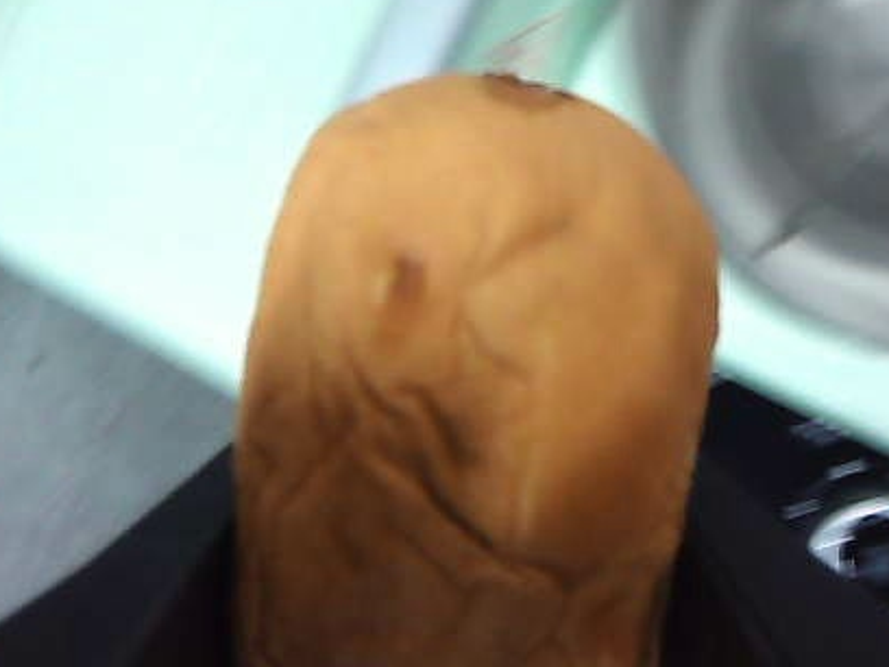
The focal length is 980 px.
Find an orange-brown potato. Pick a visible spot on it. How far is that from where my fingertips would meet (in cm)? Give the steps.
Where the fingertips would meet: pixel (448, 448), depth ~ 12.3 cm
Orange-brown potato: pixel (489, 319), depth ~ 7.8 cm
Forward = object depth - fingertip depth = 7.8 - 12.3 = -4.5 cm
Right of the fingertips ~ 0.3 cm
Down from the fingertips ~ -2.1 cm
Straight-line distance = sqrt(forward**2 + right**2 + down**2) = sqrt((-4.5)**2 + 0.3**2 + (-2.1)**2) = 5.0 cm
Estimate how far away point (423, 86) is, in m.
0.09
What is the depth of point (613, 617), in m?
0.08
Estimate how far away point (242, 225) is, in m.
0.28
